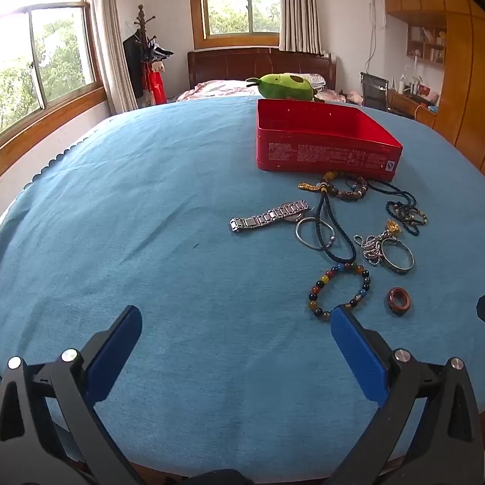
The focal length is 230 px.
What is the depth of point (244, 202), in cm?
29.4
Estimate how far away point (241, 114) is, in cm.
55.3
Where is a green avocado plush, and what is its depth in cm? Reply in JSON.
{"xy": [286, 86], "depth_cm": 58.3}
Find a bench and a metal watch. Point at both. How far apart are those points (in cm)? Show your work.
Bench: at (146, 224), depth ≈ 27.8 cm
Metal watch: at (268, 217), depth ≈ 27.1 cm
Offset in the image plane ≈ 15.4 cm
Depth offset = 27.8 - 27.1 = 0.7 cm
Distance = √(offset in the image plane² + depth offset²) = √(15.4² + 0.7²) = 15.4 cm
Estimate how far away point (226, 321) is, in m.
0.193
